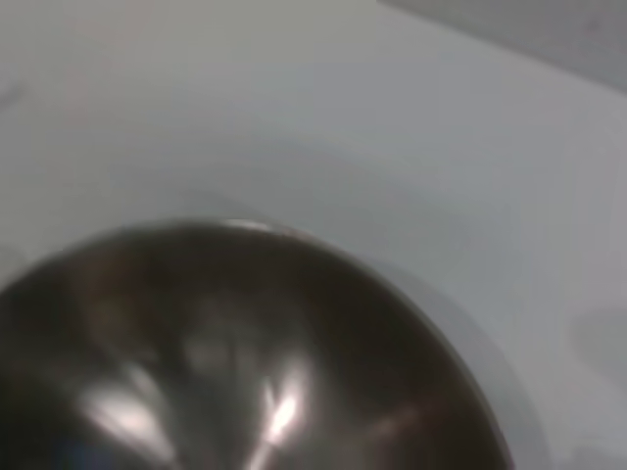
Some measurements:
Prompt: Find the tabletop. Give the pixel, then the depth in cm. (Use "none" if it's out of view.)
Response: (295,98), 36.0 cm

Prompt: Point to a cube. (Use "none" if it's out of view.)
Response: none

